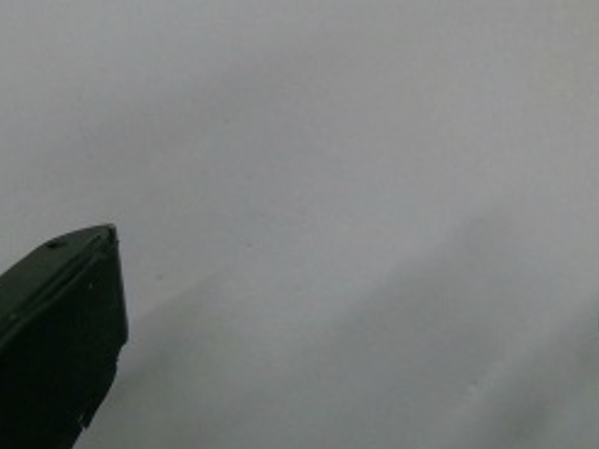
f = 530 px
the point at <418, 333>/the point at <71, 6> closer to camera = point at <418, 333>
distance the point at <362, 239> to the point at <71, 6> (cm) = 11.2
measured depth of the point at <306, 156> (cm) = 13.5
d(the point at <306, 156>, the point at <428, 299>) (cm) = 4.7
